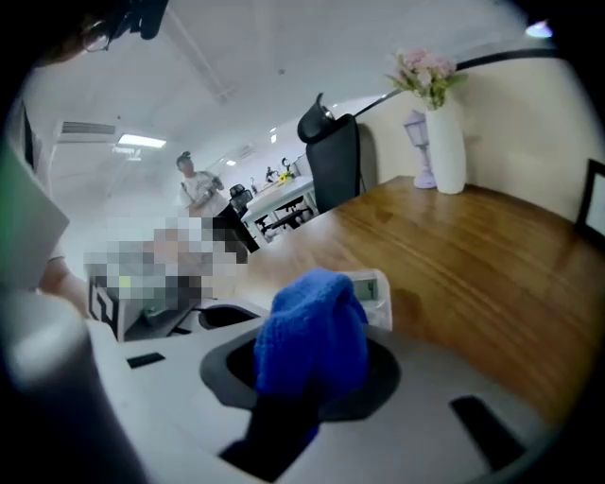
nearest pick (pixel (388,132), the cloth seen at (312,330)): The cloth seen at (312,330).
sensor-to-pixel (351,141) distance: 455 millimetres.
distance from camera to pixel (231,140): 2886 millimetres.
